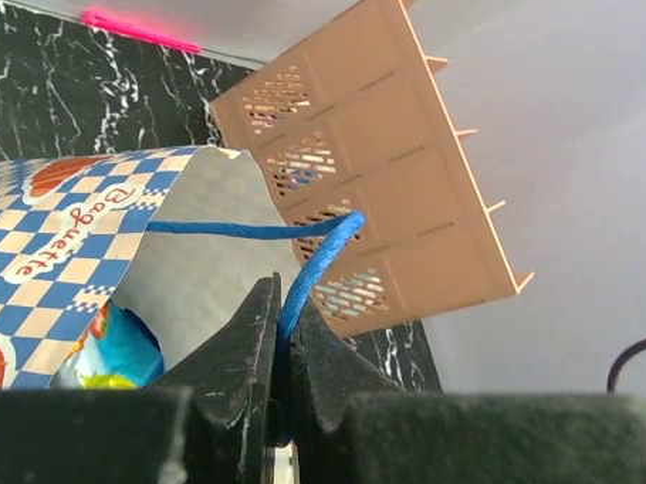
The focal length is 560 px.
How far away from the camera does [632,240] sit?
2.633 ft

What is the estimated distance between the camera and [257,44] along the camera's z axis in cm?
76.7

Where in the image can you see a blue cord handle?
(321, 256)

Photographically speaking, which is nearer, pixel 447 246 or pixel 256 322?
pixel 256 322

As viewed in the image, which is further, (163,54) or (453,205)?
(163,54)

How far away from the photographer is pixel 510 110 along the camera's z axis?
89.8 cm

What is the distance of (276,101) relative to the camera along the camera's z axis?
0.632 meters

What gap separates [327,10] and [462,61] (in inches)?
11.96

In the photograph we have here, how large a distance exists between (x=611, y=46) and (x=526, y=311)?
16.25 inches

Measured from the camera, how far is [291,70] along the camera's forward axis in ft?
2.007

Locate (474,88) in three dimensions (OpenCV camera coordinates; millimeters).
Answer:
(252, -256, 933)

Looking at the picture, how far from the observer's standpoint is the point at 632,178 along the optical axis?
2.624ft

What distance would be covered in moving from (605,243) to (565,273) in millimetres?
71

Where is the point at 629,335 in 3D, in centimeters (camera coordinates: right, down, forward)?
(43.1, 13.1, 81.0)

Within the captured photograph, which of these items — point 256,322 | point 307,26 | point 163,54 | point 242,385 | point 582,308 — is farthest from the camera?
point 582,308

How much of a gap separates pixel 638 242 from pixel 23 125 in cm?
78.4

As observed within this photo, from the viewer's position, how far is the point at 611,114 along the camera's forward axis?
0.814 m

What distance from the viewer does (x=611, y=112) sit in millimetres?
814
